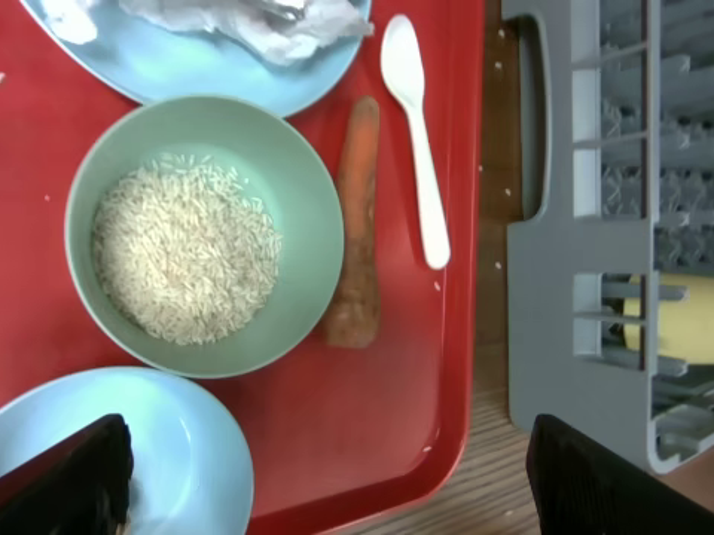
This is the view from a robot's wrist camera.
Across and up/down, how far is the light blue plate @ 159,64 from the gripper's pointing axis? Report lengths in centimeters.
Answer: left 8.3, up 5.9
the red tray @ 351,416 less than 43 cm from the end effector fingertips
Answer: Yes
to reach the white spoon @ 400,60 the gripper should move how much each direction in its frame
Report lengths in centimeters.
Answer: right 4.1, up 5.7, forward 25.1
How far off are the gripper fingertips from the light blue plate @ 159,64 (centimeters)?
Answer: 20.5
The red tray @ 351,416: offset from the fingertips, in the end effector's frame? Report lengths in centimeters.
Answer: right 1.2, down 14.4, forward 16.0
